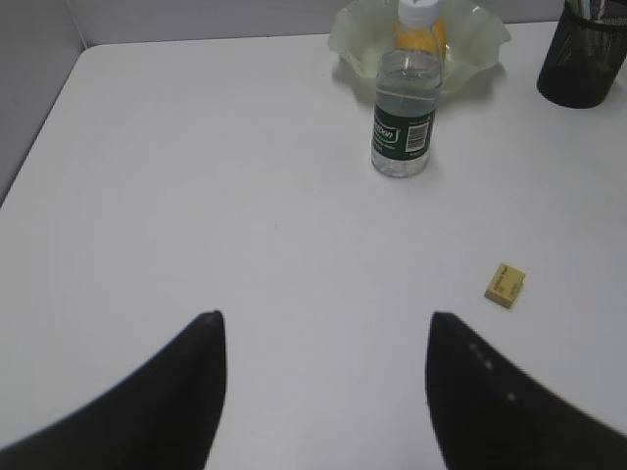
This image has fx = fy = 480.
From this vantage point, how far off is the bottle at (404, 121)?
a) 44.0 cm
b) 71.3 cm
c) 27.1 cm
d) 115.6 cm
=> a
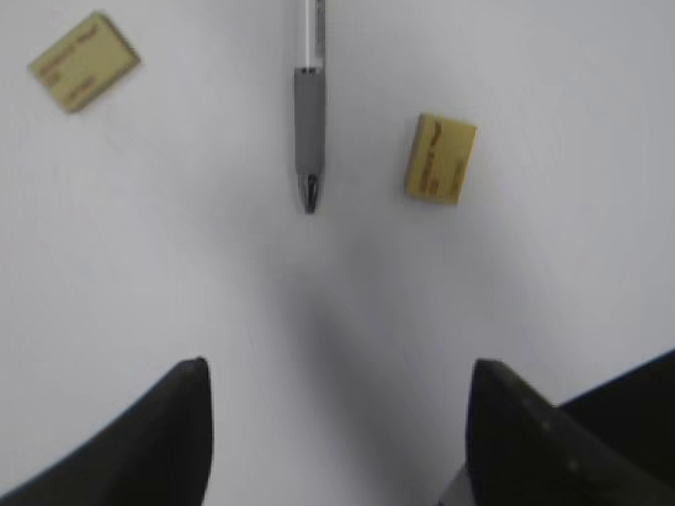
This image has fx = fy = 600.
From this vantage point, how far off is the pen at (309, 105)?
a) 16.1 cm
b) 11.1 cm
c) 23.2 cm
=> c
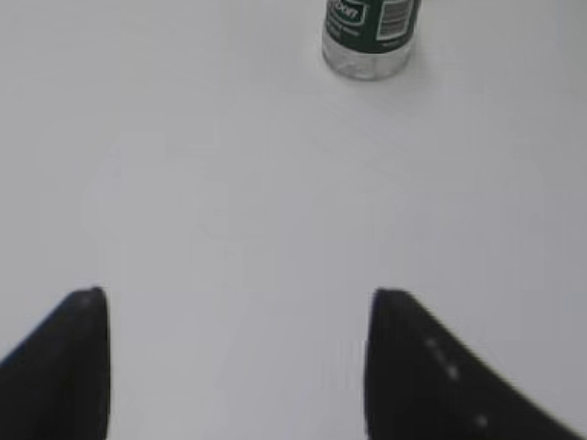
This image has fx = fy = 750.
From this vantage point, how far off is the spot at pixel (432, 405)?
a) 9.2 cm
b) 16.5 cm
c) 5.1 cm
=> a
